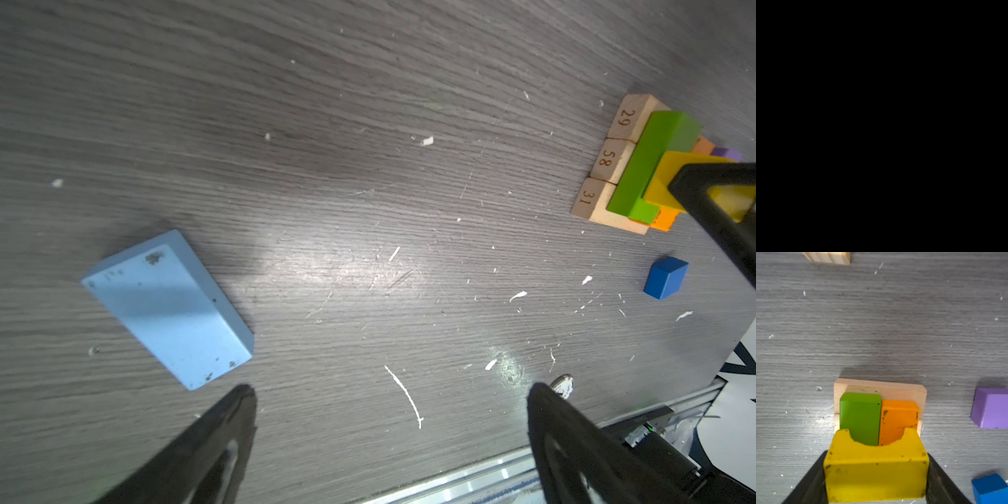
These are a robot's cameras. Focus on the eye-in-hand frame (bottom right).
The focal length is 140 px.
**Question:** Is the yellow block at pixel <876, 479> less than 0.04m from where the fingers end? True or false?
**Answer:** True

